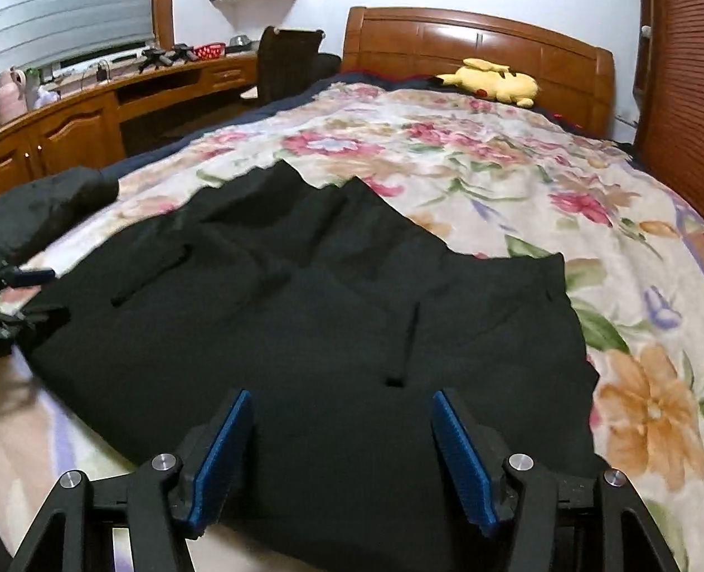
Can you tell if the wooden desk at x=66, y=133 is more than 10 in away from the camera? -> Yes.
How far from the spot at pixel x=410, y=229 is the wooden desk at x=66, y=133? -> Roughly 106.1 cm.
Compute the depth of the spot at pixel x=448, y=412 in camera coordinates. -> Roughly 9.8 cm.
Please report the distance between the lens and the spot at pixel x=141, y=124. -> Roughly 102.2 cm.
